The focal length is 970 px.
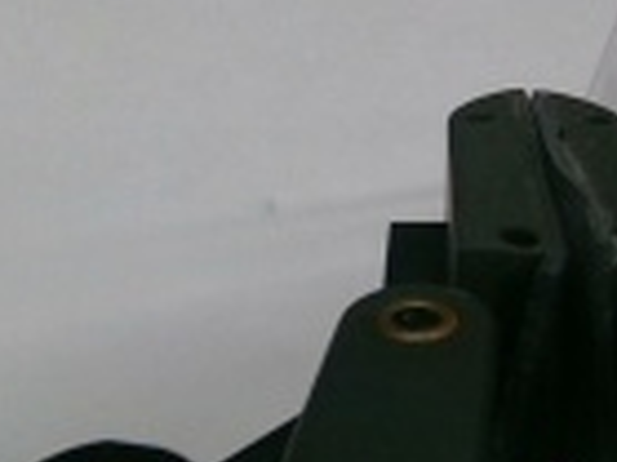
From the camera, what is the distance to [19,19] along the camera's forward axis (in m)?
0.213

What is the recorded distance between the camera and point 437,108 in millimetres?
209

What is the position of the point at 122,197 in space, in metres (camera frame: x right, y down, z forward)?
(-0.033, -0.006, 0.184)

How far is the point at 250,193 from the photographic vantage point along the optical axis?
18.8 cm

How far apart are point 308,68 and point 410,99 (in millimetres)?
23

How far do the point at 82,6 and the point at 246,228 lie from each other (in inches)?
2.81

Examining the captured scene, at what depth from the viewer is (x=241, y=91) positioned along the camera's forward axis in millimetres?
206

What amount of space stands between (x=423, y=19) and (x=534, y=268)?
0.159 metres

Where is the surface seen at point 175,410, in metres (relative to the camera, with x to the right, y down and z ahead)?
(-0.020, 0.028, 0.157)

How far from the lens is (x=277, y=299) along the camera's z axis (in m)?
0.173

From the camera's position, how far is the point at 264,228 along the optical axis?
0.183 metres

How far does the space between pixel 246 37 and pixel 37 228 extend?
6.7cm

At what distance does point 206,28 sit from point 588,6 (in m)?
0.098

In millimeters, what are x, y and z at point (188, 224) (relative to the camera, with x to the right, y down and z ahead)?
(-21, -1, 181)

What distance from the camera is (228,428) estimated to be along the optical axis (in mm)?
156

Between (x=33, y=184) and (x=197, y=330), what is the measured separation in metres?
0.043

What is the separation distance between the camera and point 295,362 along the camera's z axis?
0.542 ft

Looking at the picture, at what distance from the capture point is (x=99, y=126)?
19.5 centimetres
